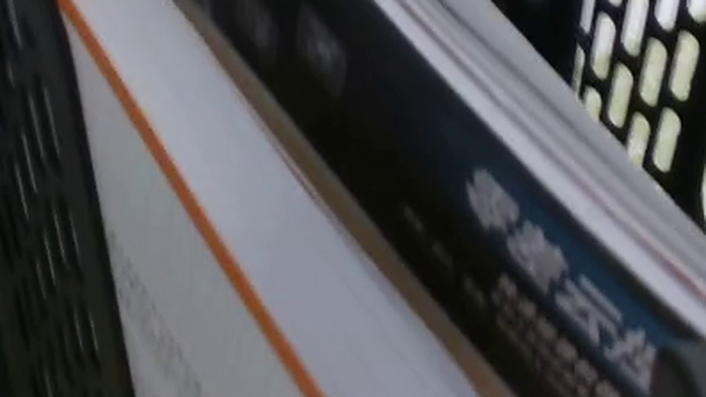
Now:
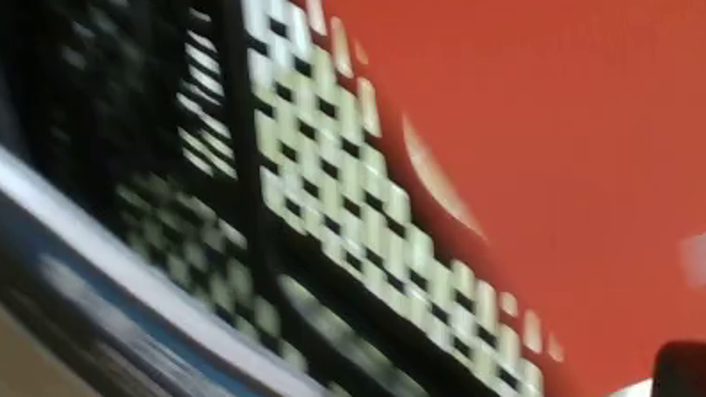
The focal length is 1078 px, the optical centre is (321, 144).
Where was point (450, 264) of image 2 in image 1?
out of view
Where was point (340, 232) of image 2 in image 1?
hidden
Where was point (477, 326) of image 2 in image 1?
out of view
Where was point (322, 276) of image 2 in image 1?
hidden
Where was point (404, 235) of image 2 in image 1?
hidden
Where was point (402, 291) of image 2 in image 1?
hidden
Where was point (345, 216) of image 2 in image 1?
hidden
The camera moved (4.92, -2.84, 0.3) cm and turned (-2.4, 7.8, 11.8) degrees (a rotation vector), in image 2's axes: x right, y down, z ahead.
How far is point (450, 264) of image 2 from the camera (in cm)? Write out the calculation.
Same point in image 1: out of view, so can't triangulate
Depth ≈ 46.1 cm
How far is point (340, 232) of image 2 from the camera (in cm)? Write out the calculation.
Same point in image 1: hidden, so can't triangulate
Depth ≈ 48.9 cm
